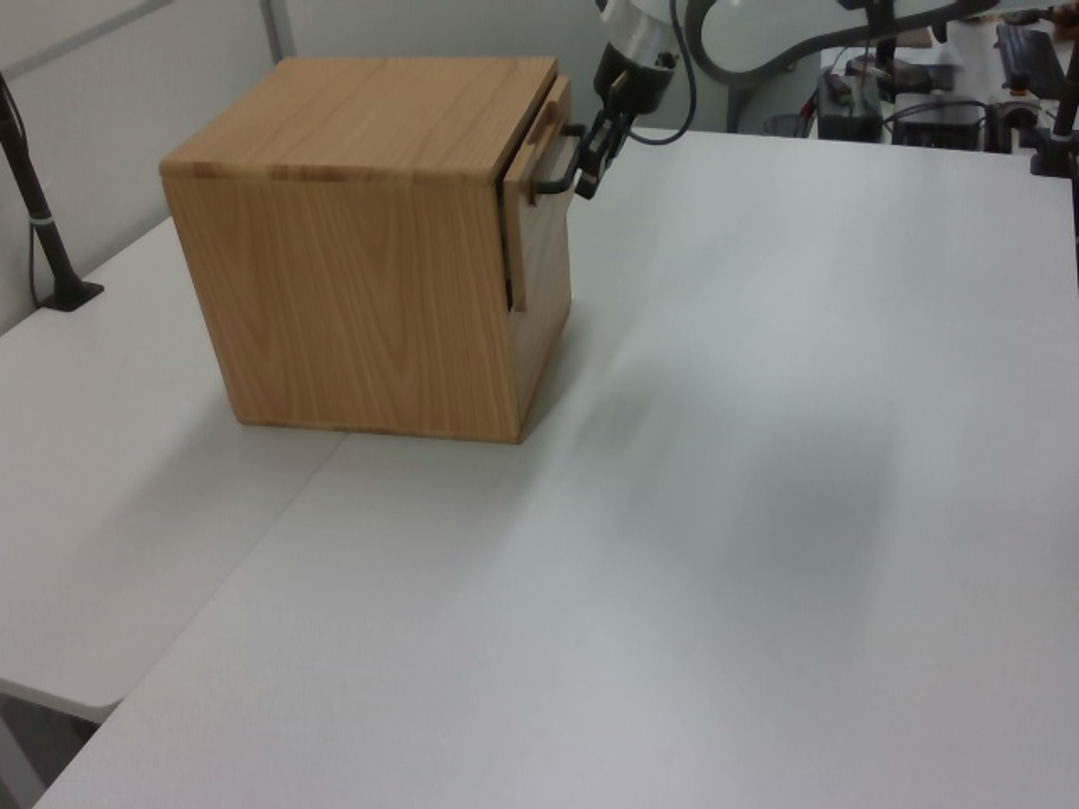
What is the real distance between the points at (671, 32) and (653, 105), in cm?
8.8
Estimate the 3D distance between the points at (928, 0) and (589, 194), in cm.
43.1
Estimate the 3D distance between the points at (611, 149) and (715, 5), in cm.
25.9
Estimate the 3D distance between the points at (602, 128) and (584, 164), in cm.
5.5
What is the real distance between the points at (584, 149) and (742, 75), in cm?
21.8
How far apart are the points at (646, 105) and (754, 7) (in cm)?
20.9
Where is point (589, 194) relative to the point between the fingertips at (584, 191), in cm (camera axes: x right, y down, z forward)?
0.5, 0.5, -0.7
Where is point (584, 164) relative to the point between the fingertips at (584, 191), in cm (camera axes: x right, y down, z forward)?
-0.2, -1.8, -5.6
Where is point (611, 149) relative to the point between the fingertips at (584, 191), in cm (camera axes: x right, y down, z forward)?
2.7, -3.3, -5.9
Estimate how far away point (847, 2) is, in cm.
83.7
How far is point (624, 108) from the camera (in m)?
1.048
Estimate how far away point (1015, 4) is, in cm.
83.6
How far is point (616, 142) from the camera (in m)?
1.095
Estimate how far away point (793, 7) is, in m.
0.849
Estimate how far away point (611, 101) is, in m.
1.048
